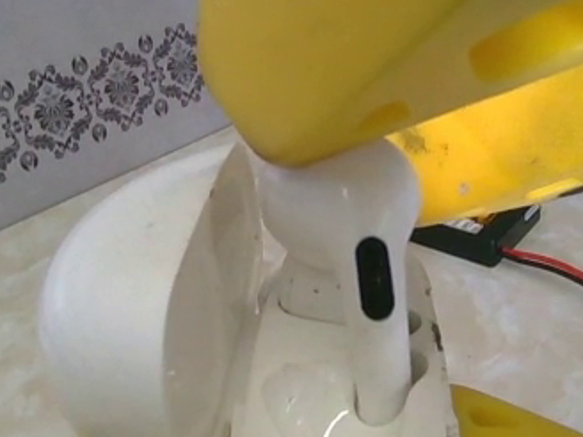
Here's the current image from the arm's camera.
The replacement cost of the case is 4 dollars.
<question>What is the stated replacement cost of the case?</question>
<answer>The stated replacement cost of the case is 4 dollars.</answer>
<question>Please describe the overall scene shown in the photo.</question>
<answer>A yellow gripper is positioned at a white earbud whose stem sits in an open white case. The case rests on a pale, marbled surface in front of a light wall with a decorative band. A dark object and red and black wires are visible on the right.</answer>
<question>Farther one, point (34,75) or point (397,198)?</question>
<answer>point (34,75)</answer>
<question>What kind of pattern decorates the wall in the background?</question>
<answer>The wall bears a band of dark, ornate floral scrollwork.</answer>
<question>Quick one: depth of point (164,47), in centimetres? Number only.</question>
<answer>58.8</answer>
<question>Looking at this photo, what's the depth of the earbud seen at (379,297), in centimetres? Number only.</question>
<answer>7.0</answer>
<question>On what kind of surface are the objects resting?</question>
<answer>A pale, marbled surface.</answer>
